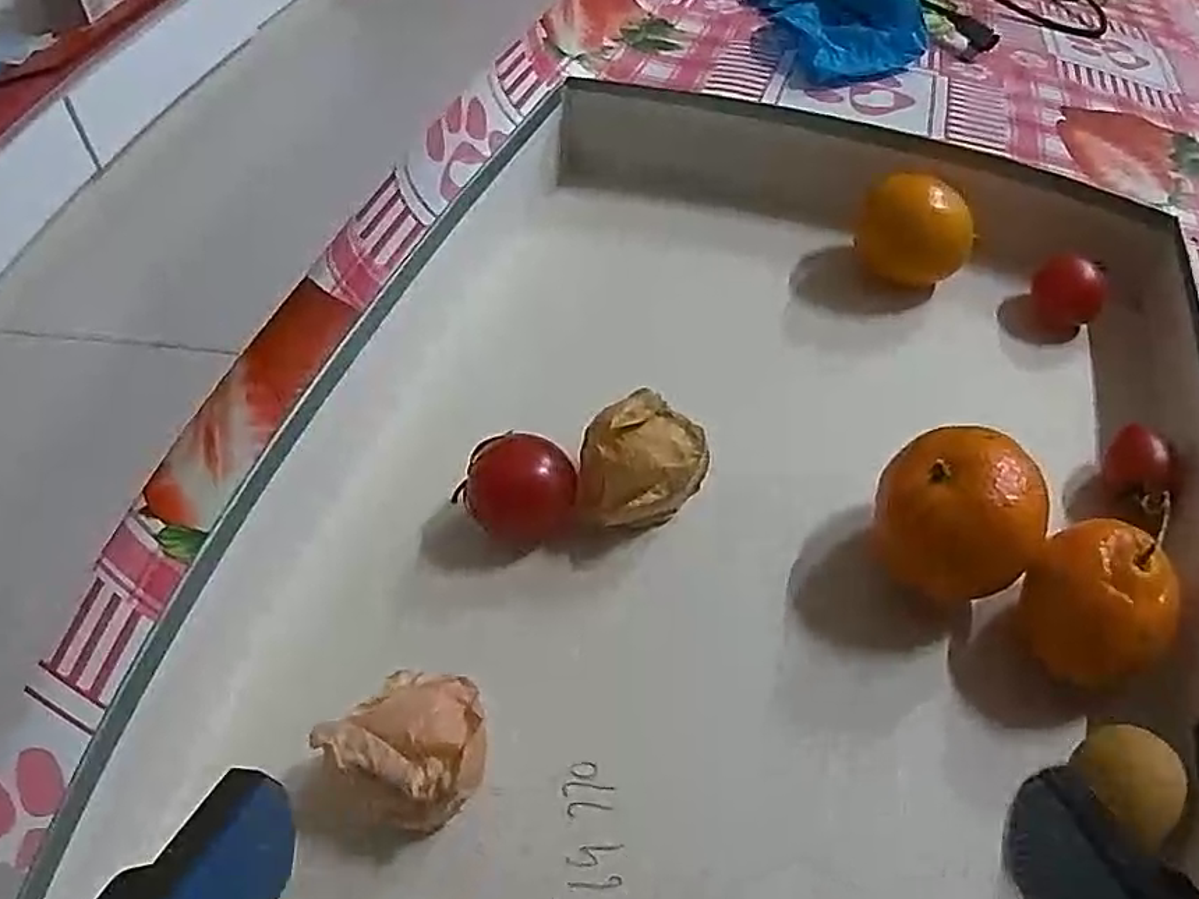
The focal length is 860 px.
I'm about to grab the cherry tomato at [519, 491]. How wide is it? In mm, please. Roughly 24 millimetres
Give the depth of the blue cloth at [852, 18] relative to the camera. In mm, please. Roughly 344 millimetres
